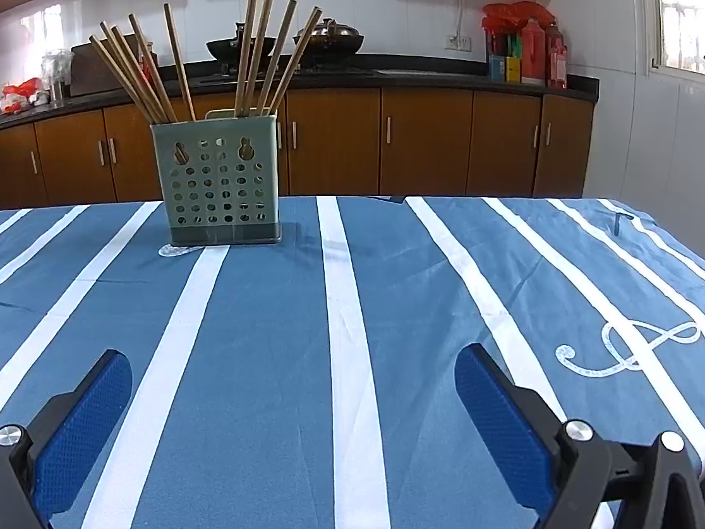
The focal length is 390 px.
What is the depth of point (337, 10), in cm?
178.1
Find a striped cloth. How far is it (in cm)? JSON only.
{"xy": [296, 457], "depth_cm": 19.4}
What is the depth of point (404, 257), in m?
0.399
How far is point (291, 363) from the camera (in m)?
0.265
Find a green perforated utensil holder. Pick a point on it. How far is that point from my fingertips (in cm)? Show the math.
Where the fingertips would meet: at (298, 346), depth ≈ 12.9 cm
Green perforated utensil holder: at (216, 163), depth ≈ 39.7 cm
Ahead = object depth - fingertip depth = 39.7 - 12.9 = 26.8 cm
Right of the fingertips ≈ -8.3 cm
Down from the fingertips ≈ -11.5 cm
Distance = √(ahead² + right² + down²) = √(26.8² + (-8.3)² + (-11.5)²) = 30.3 cm
